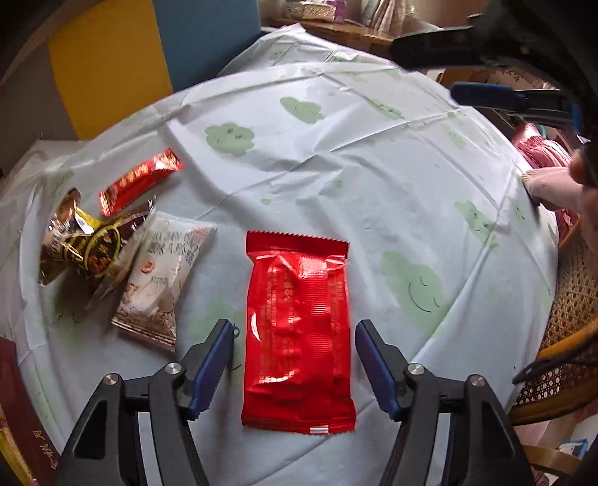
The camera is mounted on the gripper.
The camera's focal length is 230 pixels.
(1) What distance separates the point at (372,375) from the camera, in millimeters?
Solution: approximately 84 mm
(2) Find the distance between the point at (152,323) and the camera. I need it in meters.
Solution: approximately 0.109 m
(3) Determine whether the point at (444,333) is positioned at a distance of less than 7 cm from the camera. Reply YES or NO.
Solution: NO
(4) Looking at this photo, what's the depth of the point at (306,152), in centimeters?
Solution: approximately 19.1 cm
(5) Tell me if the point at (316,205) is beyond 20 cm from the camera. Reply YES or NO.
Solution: NO
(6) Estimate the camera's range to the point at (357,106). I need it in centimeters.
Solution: approximately 24.2 cm
